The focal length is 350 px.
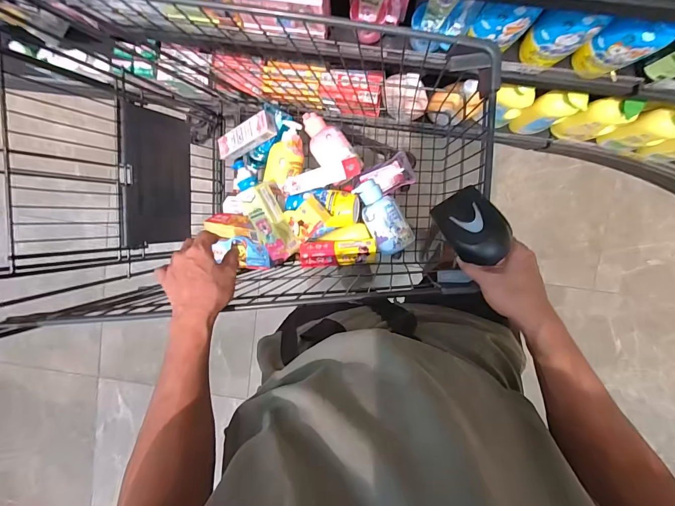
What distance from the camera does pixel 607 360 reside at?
126.2 centimetres

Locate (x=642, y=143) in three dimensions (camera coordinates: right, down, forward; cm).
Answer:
(81.6, -29.3, 93.4)

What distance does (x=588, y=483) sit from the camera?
326 mm

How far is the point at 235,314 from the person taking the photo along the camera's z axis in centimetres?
130.0

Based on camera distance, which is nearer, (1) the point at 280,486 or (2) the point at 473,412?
(1) the point at 280,486

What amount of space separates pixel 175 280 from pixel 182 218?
0.336 meters

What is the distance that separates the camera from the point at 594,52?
65.3 cm

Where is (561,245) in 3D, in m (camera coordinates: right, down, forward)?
(0.792, -0.028, 1.235)

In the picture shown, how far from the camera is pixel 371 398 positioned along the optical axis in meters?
0.309

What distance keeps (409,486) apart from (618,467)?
0.730ft

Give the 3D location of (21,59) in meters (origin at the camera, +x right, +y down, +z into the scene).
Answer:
(-0.435, -0.267, 0.479)

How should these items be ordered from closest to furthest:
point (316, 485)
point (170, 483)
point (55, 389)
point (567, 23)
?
point (316, 485) → point (170, 483) → point (567, 23) → point (55, 389)

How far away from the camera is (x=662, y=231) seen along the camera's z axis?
3.839ft

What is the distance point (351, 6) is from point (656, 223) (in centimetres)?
120.2

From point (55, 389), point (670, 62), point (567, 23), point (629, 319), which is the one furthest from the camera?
point (55, 389)

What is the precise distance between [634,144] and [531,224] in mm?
356

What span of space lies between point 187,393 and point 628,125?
1150 mm

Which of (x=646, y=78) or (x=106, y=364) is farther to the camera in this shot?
(x=106, y=364)

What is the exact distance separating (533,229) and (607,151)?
309 mm

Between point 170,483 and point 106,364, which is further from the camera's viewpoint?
point 106,364

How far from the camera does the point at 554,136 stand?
3.365ft

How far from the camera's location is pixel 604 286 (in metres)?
1.231

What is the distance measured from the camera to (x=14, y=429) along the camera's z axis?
1441 mm
